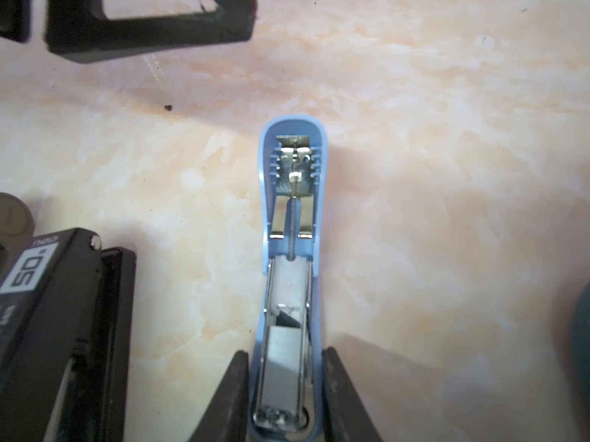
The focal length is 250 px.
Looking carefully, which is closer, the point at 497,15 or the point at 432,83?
the point at 432,83

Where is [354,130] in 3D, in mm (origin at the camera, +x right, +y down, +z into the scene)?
(35, -51, 155)

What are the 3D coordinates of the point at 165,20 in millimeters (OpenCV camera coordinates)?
(-51, -73, 96)

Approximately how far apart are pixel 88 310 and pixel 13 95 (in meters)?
0.223

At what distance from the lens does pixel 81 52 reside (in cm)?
9.4

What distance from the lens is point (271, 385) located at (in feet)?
0.270

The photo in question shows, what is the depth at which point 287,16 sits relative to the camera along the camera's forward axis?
0.721 ft

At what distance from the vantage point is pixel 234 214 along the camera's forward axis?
0.440ft

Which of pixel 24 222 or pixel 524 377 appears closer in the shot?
pixel 524 377

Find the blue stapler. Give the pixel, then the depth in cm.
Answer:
(290, 248), 10.7 cm

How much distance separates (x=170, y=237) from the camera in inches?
5.12

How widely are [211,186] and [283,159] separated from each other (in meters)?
0.054

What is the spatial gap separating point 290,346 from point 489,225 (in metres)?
0.105

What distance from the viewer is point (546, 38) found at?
0.180m

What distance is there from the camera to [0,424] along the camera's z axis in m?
0.062

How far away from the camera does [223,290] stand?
0.380ft

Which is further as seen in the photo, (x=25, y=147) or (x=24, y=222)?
(x=25, y=147)

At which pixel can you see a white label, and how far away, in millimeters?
(31, 268), 87 millimeters

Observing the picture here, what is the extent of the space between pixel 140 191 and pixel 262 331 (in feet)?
0.355

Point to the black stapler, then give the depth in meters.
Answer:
(39,326), 0.077 meters
